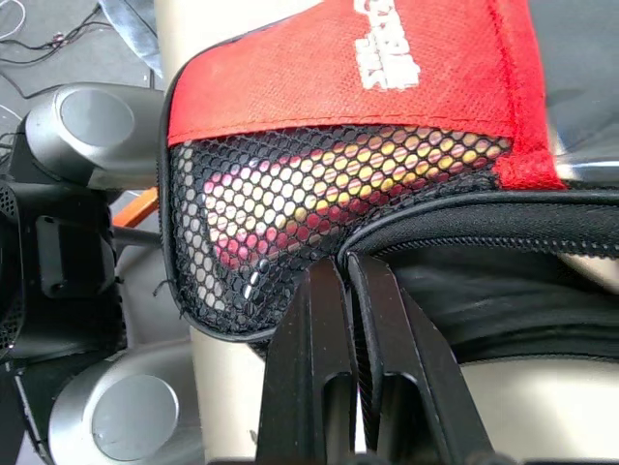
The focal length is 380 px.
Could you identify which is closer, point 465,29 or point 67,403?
point 465,29

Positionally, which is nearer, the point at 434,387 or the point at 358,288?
the point at 434,387

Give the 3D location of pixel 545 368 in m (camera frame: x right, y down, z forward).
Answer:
(0.069, 0.039, 0.109)

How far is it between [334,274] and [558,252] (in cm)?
4.7

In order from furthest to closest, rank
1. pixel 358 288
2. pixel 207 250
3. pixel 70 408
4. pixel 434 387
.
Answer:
pixel 70 408 → pixel 207 250 → pixel 358 288 → pixel 434 387

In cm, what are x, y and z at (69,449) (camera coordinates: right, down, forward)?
(-15.3, 14.0, 24.4)

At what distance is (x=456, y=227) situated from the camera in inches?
3.41

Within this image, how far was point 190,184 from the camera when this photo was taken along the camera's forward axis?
126 mm

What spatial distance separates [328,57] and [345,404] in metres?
0.088

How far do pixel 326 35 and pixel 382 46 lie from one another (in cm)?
1.8

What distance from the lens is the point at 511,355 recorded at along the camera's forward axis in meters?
0.102

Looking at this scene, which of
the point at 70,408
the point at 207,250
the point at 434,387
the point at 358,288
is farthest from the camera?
the point at 70,408

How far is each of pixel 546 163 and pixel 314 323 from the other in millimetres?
64

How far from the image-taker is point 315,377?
0.200 feet

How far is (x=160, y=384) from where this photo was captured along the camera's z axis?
262 millimetres

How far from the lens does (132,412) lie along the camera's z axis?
0.253 meters

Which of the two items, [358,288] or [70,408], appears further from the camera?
[70,408]

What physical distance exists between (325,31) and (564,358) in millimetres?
116

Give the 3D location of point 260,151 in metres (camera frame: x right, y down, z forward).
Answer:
(-0.013, -0.024, 0.114)

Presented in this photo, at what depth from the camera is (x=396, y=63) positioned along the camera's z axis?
0.099 meters

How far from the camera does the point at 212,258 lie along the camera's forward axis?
12.0cm

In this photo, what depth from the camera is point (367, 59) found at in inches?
4.01
